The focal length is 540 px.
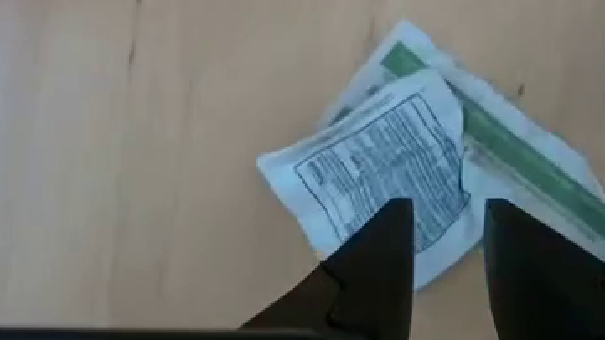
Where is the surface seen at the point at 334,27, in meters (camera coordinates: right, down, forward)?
(0.008, -0.037, 0.137)

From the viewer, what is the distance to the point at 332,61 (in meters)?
0.14

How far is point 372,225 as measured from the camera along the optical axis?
92mm

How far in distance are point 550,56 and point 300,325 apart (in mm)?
96

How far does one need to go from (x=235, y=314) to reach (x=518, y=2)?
107 mm

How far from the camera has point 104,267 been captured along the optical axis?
15.9 centimetres

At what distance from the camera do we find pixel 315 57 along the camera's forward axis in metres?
0.14

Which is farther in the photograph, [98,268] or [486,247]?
[98,268]

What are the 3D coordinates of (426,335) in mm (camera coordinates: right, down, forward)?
(31, 41, 134)

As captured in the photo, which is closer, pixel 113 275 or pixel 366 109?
pixel 366 109

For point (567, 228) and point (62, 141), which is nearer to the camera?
point (567, 228)

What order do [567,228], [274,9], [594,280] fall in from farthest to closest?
[274,9], [567,228], [594,280]

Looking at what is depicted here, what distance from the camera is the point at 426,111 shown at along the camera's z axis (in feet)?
0.42

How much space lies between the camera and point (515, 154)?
0.12 m

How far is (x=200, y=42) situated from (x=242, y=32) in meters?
0.01

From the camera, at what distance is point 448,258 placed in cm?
13.0

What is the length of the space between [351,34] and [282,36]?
1.9 centimetres

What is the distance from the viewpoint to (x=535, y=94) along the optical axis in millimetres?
123

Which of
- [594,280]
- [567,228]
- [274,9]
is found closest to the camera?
[594,280]

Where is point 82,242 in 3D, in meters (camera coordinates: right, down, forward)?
(-0.059, 0.019, 0.161)

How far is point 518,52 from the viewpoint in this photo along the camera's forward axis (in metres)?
0.12

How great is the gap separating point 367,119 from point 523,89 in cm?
3.8

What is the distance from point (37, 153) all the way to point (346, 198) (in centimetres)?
9.0
